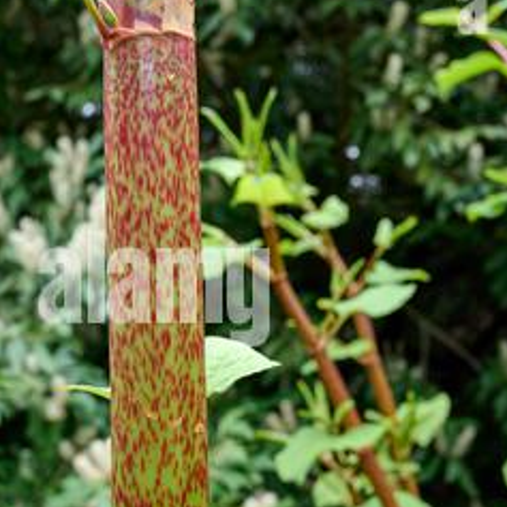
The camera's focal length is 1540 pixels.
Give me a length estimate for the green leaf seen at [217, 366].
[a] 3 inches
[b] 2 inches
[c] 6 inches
[a]
